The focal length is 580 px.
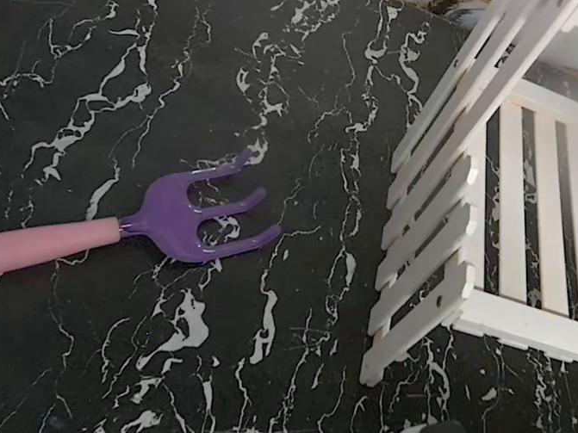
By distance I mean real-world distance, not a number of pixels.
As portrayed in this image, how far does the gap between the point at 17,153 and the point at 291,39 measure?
25.8cm

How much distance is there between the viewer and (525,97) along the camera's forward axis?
1.391 ft

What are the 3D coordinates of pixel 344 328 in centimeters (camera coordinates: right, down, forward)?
(4.7, 8.0, 46.3)

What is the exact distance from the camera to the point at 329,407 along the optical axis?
0.436 meters

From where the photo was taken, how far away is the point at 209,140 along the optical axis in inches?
20.25

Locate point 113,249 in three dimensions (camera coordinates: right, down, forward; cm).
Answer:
(-11.8, 1.9, 45.7)

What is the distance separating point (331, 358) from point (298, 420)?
0.153ft

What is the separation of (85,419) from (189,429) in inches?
2.38

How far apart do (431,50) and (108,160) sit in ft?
1.170

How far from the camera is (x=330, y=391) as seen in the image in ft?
1.445

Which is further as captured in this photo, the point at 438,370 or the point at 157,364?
the point at 438,370

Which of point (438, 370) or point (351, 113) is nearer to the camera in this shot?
point (438, 370)

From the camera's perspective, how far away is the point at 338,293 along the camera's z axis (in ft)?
1.559

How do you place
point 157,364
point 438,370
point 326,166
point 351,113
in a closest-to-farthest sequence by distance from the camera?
1. point 157,364
2. point 438,370
3. point 326,166
4. point 351,113

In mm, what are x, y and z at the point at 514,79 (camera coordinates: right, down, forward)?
(131, -74, 311)

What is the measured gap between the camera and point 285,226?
1.614 ft

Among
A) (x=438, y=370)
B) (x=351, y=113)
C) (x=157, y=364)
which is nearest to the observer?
(x=157, y=364)

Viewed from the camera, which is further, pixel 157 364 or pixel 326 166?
pixel 326 166

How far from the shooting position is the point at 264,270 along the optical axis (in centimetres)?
47.2

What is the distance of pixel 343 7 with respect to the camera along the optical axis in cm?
62.9

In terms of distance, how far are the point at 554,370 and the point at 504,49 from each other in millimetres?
284

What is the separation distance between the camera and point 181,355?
0.432m

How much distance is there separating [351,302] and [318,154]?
13.3 cm
